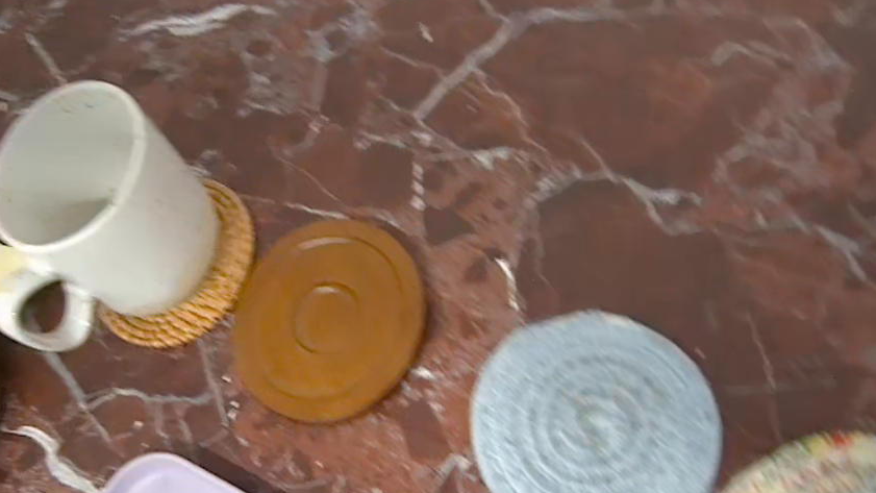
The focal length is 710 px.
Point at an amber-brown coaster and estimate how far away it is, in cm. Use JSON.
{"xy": [333, 304], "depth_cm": 38.6}
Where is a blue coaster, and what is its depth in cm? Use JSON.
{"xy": [591, 409], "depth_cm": 32.7}
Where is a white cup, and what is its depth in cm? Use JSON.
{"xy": [56, 182], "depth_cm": 38.9}
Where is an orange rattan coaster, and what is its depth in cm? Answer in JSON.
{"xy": [160, 330], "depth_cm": 41.5}
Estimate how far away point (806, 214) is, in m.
0.332
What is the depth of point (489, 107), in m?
0.404
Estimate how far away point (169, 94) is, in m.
0.485
